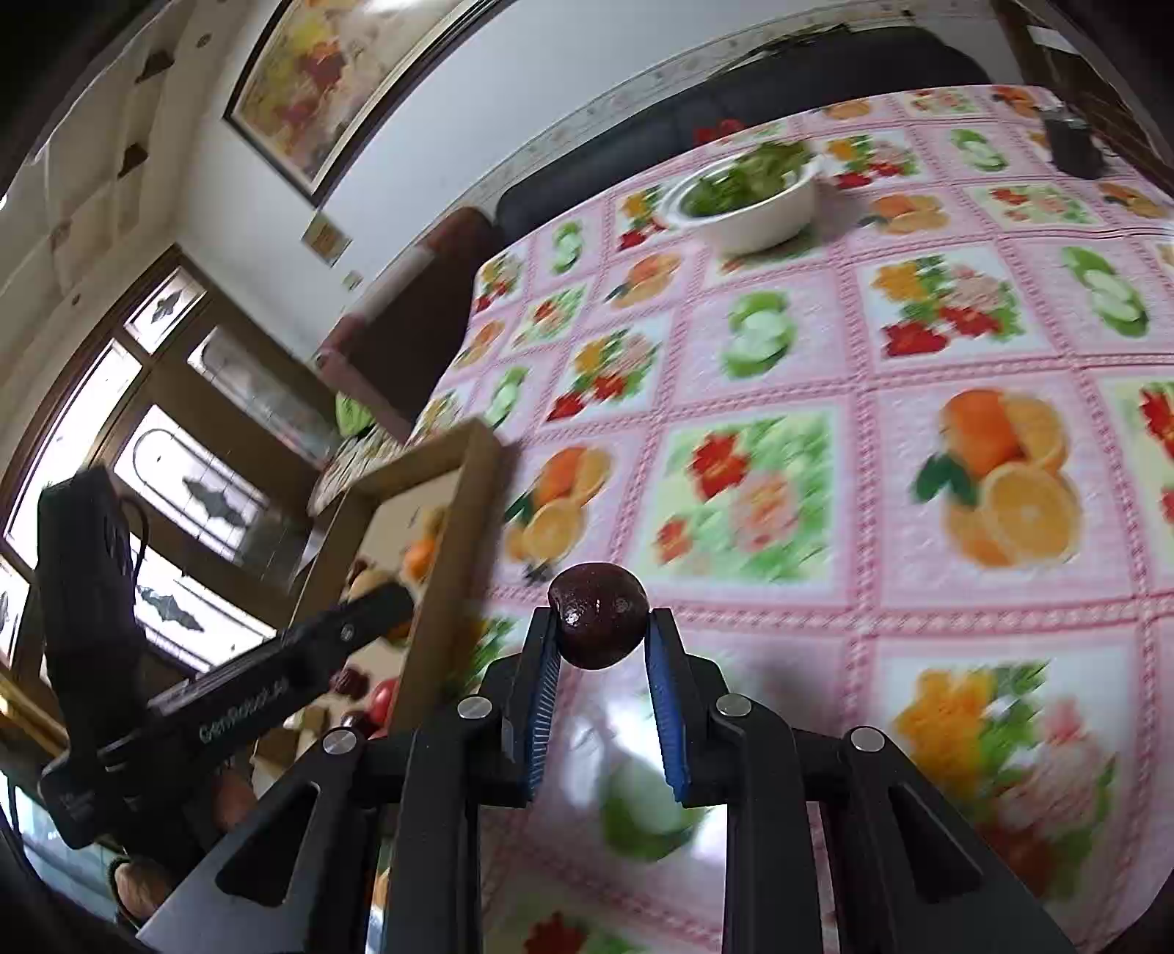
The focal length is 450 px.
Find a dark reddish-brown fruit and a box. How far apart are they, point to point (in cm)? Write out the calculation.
Dark reddish-brown fruit: at (596, 601), depth: about 11.4 cm
Box: at (434, 485), depth: about 38.5 cm
Gap across the image: about 15.3 cm
Depth gap = 38.5 - 11.4 = 27.1 cm
Total distance = sqrt(gap across the image^2 + depth gap^2) = sqrt(15.3^2 + 27.1^2) = 31.1 cm
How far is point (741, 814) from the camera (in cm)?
5.0
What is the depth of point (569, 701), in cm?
19.1
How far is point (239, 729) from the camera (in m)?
0.077
